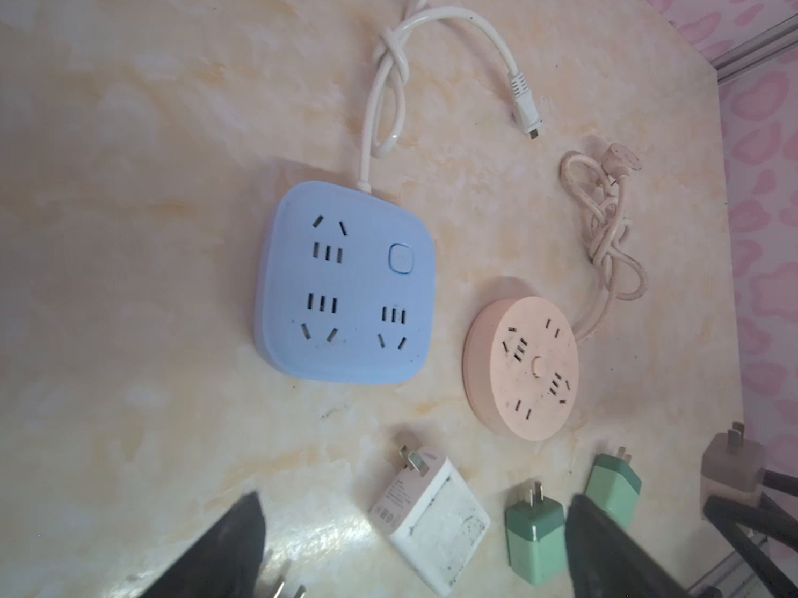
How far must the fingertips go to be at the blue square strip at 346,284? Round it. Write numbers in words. Twelve centimetres
